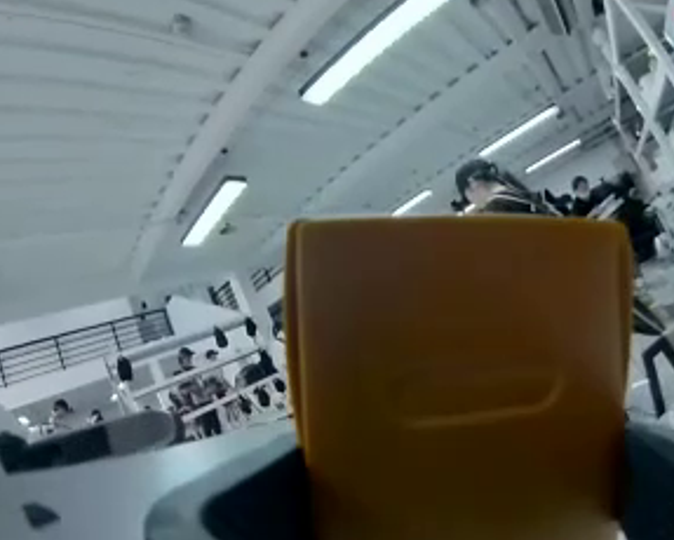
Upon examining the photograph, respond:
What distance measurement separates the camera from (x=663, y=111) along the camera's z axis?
4.337 feet

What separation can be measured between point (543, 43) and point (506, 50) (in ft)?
1.333

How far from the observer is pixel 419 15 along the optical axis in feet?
5.850

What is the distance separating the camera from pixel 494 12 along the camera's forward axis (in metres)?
2.361

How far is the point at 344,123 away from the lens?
11.611ft

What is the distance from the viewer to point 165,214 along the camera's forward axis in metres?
3.559

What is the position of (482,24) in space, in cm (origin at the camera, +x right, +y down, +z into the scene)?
(110.5, -216.1, 252.6)

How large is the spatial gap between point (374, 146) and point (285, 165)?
3.519 ft

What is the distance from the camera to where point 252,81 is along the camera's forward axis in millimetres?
2328

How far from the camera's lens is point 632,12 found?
0.814 m

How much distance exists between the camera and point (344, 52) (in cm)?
202.3

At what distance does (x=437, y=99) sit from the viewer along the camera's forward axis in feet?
11.498

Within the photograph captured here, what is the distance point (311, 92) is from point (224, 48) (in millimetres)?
635

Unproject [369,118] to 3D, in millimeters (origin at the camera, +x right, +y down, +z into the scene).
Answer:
(276, -1580, 3614)

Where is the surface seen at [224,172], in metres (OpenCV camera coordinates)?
(-1.131, -0.927, 3.610)
